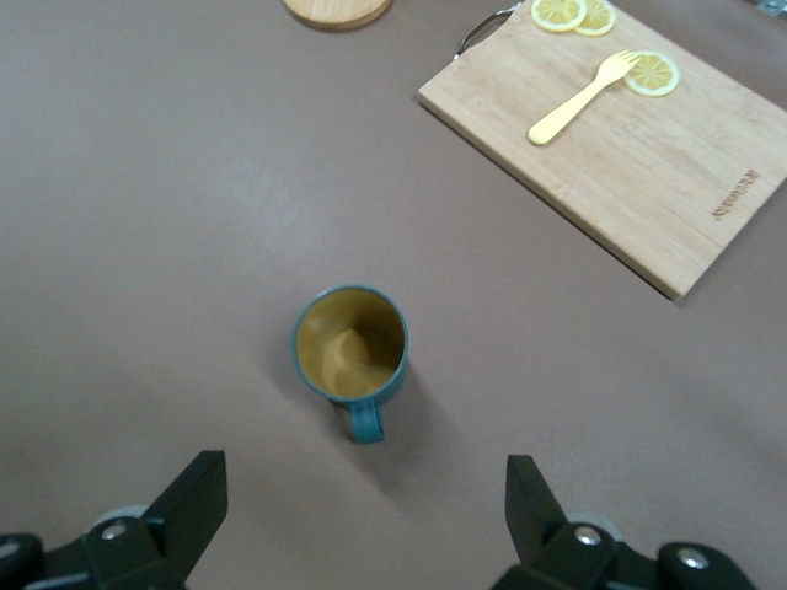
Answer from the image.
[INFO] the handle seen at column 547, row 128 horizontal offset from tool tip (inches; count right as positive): 6.3
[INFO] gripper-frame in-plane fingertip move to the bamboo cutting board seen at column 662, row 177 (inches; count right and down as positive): 10.5, -6.1
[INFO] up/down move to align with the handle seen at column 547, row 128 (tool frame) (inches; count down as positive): -8.1
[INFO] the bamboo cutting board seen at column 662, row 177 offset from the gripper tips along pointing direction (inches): 12.1
